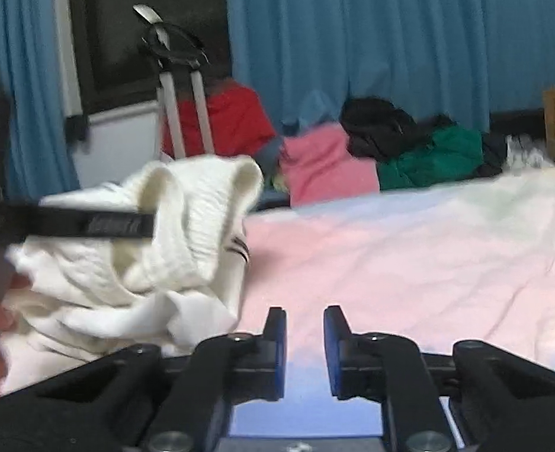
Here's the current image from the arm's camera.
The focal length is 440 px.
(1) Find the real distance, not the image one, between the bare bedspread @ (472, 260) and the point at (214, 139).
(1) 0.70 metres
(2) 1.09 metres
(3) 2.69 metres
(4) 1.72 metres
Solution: (2) 1.09 metres
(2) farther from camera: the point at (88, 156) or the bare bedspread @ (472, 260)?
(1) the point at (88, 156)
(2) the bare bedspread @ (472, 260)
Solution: (1) the point at (88, 156)
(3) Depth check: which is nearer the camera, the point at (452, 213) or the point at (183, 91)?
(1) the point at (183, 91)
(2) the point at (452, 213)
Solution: (2) the point at (452, 213)
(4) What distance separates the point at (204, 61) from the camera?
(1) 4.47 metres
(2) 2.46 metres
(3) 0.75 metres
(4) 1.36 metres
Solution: (4) 1.36 metres
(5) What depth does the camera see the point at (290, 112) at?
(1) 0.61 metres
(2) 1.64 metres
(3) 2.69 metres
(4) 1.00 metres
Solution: (2) 1.64 metres
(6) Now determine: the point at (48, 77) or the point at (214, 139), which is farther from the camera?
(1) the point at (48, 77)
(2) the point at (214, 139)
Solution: (1) the point at (48, 77)
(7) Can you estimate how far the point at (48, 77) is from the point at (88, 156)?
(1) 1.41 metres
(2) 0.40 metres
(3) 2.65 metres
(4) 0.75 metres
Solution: (2) 0.40 metres
